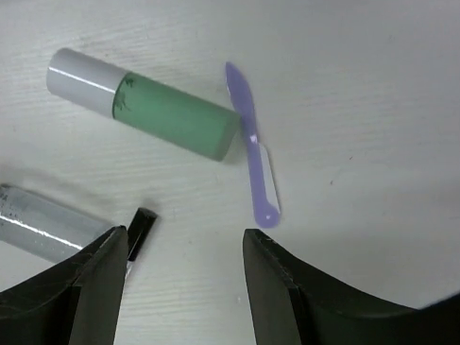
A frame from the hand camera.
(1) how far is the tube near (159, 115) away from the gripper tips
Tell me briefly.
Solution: Estimated at 0.088 m.
